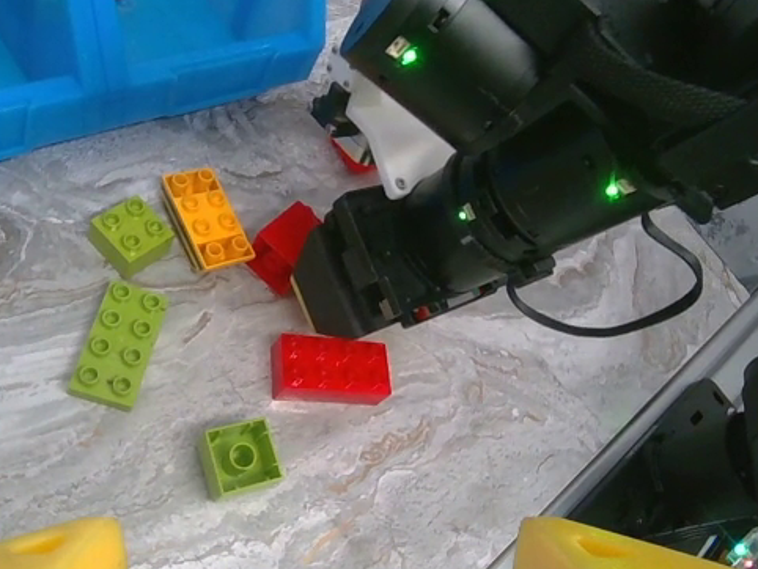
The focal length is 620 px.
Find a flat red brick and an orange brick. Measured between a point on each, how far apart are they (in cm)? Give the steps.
Flat red brick: at (331, 367), depth ~ 33.4 cm
Orange brick: at (206, 217), depth ~ 34.8 cm
Difference across the image ~ 10.8 cm
Depth difference = 34.8 - 33.4 = 1.4 cm
Total distance = sqrt(difference across the image**2 + depth difference**2) = sqrt(10.8**2 + 1.4**2) = 10.9 cm
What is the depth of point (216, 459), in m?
0.297
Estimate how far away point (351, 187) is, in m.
0.425
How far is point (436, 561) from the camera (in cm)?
32.9
